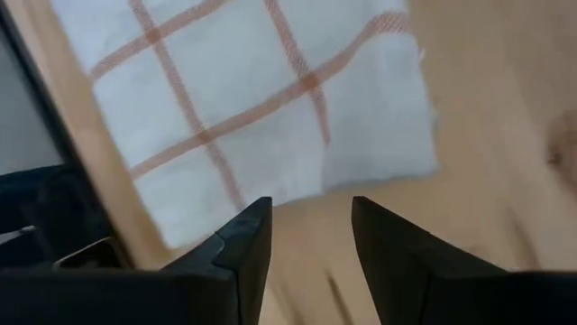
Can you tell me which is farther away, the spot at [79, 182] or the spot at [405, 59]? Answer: spot at [79, 182]
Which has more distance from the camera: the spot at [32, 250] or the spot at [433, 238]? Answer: spot at [32, 250]
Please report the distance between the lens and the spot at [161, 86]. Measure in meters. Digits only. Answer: 0.190
